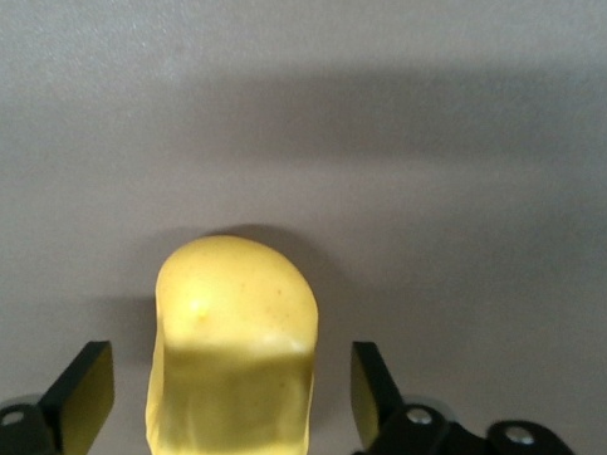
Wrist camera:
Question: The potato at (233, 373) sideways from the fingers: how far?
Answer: 0.2cm to the right.

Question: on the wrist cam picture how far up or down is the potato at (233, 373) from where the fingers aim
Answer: 1.6cm up.

